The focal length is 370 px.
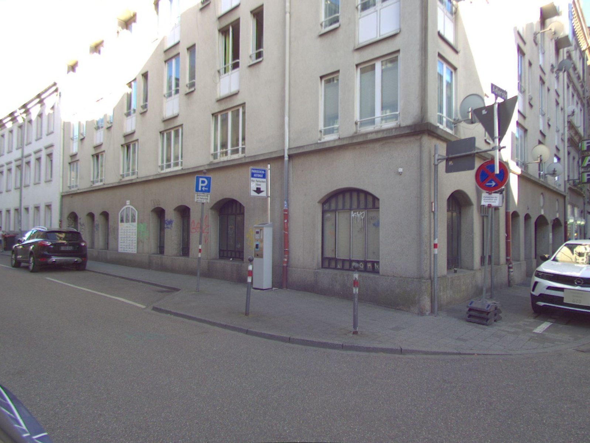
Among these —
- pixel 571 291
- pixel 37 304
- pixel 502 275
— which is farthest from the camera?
pixel 502 275

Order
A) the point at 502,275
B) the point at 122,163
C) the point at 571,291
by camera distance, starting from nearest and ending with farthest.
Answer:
the point at 571,291, the point at 502,275, the point at 122,163

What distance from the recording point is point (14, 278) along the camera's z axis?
495 inches

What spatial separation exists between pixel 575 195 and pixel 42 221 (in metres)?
32.2

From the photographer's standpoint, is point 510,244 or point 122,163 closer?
point 510,244

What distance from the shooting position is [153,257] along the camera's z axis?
46.7 ft

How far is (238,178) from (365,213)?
4382mm

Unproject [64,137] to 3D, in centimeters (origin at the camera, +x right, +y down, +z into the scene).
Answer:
(-1341, -476, 2163)

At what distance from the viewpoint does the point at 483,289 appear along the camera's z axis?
30.2 feet

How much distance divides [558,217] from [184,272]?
16.9 metres

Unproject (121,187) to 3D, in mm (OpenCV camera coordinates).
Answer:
(-7620, -1465, 16318)

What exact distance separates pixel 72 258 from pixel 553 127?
841 inches

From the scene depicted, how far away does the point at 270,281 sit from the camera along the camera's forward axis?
30.7 feet

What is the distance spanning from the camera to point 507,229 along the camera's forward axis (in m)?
11.1

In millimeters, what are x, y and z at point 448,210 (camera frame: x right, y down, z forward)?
(3297, -228, 7847)

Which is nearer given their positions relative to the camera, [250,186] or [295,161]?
[295,161]

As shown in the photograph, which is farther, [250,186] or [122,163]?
[122,163]

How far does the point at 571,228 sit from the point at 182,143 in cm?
2083

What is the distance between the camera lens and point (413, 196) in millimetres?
7308

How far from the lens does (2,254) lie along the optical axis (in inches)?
997

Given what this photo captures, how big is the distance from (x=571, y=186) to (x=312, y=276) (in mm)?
17606

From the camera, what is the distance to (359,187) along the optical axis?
8.17 metres

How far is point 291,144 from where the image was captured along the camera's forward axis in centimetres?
954
